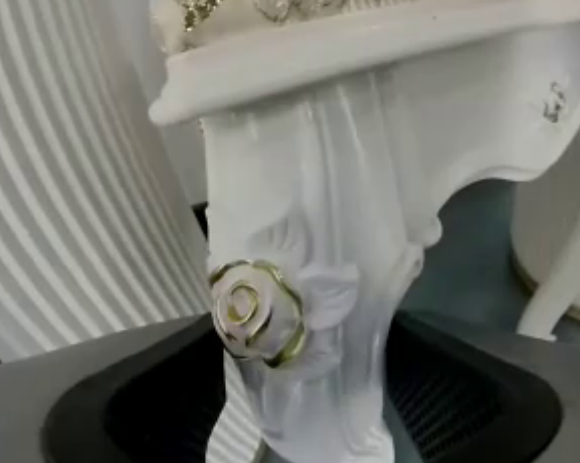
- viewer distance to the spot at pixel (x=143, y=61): 46.1 centimetres.
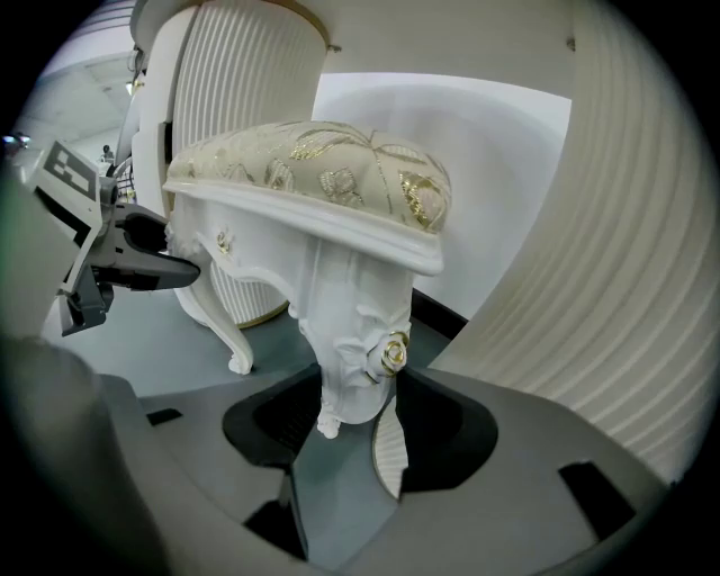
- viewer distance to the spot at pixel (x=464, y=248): 42.4 centimetres.
